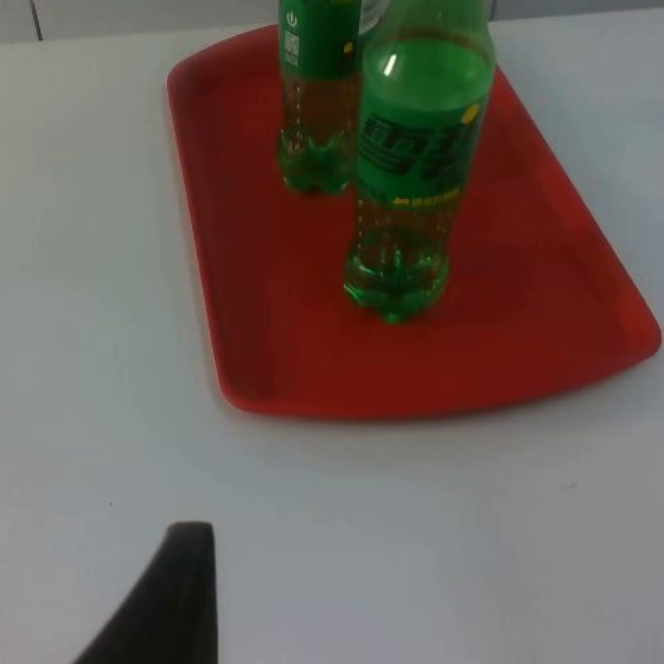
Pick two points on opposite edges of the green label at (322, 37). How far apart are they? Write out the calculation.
True size: about 4.5 cm
Endpoints: (280, 37), (357, 37)
Size in the image = 357 - 280 = 77 px
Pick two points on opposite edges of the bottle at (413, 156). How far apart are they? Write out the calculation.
True size: about 5.6 cm
Endpoints: (357, 152), (471, 162)
Size in the image = sqrt((471 - 357)^2 + (162 - 152)^2) = 114 px
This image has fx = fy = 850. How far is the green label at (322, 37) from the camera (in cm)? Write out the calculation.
Depth = focal length * true size / size in the image = 850 * 4.5 / 77 = 49.7 cm
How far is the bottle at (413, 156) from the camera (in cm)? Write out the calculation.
Depth = focal length * true size / size in the image = 850 * 5.6 / 114 = 41.8 cm
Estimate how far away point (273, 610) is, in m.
0.40
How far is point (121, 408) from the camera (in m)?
0.48
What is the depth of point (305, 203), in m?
0.58
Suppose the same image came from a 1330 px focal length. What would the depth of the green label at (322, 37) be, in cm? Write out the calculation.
Depth = focal length * true size / size in the image = 1330 * 4.5 / 77 = 77.7 cm
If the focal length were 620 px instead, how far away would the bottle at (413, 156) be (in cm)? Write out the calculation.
Depth = focal length * true size / size in the image = 620 * 5.6 / 114 = 30.5 cm
